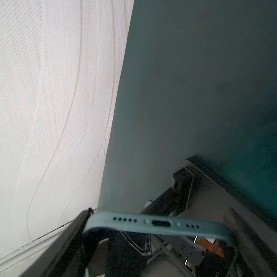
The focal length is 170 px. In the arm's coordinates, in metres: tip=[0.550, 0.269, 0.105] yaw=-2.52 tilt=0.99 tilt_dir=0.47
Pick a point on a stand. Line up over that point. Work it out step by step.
Stand: pixel (235, 203)
Where the gripper would land: (241, 167)
Gap right in the image ~ 0.006 m (measured parallel to the ground, though from here the point appears left of the landing spot)
Gap up in the image ~ -0.025 m
Image right, in the arm's axes = (cos(yaw), sin(yaw)) = (cos(-2.52), sin(-2.52)) = (-0.813, -0.582)
Image up, in the arm's axes = (-sin(yaw), cos(yaw)) = (0.582, -0.813)
Move = gap right * image right + gap up * image up = 0.006 * (-0.813, -0.582) + (-0.025) * (0.582, -0.813) = (-0.019, 0.017) m
Target = tip + move = (0.550, 0.269) + (-0.019, 0.017) = (0.531, 0.286) m
Length of the move = sqrt((-0.019)**2 + 0.017**2) = 0.025 m
Already lined up (within 0.02 m)? 0.025 >= 0.02, so no
